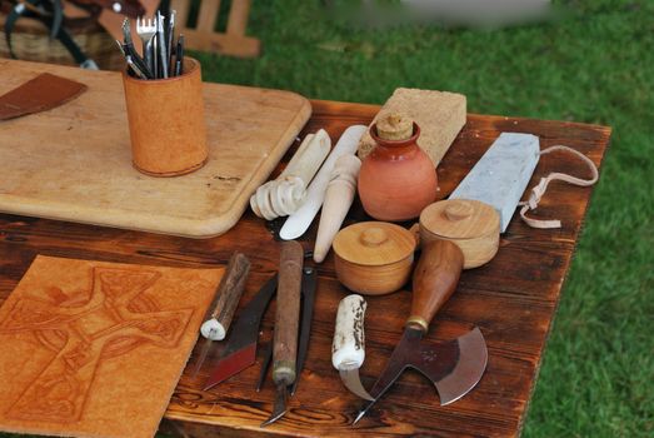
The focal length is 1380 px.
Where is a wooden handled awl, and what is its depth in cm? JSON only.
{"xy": [286, 325], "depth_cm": 126.7}
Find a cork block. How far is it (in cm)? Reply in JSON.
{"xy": [427, 117], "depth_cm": 159.3}
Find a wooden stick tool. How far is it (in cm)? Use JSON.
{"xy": [224, 304], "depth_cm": 130.6}
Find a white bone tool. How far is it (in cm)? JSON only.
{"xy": [320, 185], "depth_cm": 149.6}
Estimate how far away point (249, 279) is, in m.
1.376
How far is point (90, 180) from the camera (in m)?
1.507
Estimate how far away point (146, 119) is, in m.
1.454
